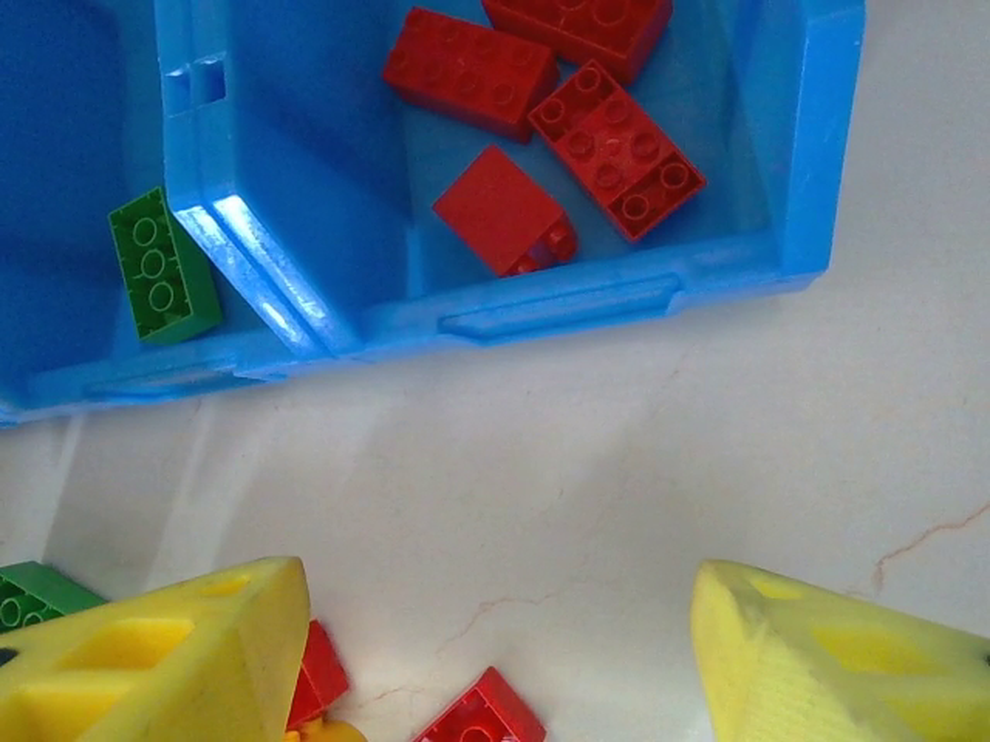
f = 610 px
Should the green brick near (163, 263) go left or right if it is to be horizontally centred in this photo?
right
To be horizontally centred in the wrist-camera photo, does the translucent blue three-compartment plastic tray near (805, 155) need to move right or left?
left
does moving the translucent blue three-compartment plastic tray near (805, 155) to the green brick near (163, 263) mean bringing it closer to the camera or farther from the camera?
farther
